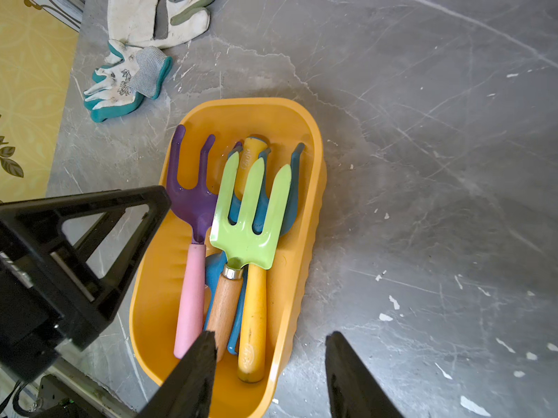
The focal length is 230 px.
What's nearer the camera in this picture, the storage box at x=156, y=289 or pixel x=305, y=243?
Looks like pixel x=305, y=243.
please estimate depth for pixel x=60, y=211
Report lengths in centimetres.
I'd say 10.4 centimetres.
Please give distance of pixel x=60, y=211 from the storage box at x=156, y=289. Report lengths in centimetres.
I get 15.7 centimetres.
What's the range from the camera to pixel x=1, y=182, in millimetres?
It's roughly 457 millimetres from the lens.
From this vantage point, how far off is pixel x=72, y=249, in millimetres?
Close to 108 millimetres.
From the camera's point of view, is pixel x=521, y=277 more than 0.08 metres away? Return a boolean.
True
